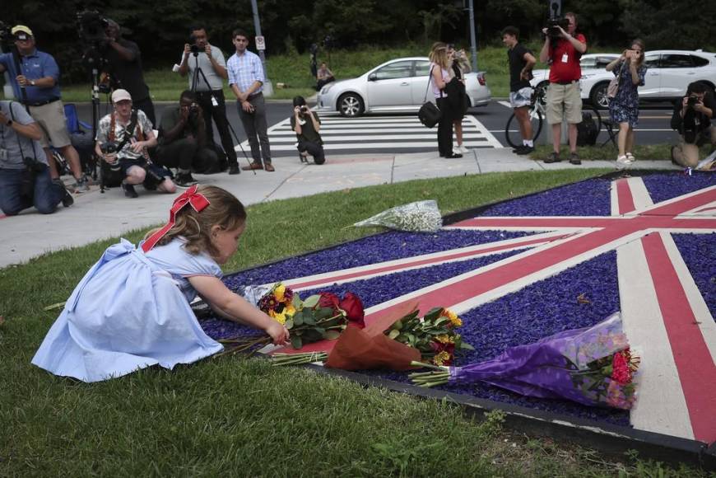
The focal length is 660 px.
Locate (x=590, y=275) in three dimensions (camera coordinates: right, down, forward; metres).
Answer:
(1.55, 0.24, 4.42)

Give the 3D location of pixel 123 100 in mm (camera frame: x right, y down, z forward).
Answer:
(-2901, -1712, 8195)

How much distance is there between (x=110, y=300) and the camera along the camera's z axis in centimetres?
321

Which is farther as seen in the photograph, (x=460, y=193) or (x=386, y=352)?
(x=460, y=193)

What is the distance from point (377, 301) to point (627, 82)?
6.41 meters

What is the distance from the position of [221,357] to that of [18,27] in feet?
23.2

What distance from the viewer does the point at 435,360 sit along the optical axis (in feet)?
10.6

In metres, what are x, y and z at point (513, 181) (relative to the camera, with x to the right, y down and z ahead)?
(1.85, -0.68, 7.92)

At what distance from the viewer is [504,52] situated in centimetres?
3656

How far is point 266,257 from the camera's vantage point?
541 centimetres

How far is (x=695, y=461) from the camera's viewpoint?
7.63 feet

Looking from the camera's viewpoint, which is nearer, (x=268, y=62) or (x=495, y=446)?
(x=495, y=446)

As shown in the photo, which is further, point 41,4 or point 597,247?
point 41,4

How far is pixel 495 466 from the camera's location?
2416mm

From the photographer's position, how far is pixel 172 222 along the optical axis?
3426 mm

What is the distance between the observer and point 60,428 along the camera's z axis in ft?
9.00

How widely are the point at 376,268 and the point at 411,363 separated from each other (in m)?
1.91

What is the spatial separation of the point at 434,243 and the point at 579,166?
13.8 ft

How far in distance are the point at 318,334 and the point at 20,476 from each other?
63.5 inches

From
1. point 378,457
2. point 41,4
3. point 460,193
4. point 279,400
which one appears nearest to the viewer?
point 378,457

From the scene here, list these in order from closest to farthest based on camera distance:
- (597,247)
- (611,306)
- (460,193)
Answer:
(611,306) → (597,247) → (460,193)

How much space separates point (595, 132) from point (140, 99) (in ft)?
22.5

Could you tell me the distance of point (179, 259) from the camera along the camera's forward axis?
3.32m
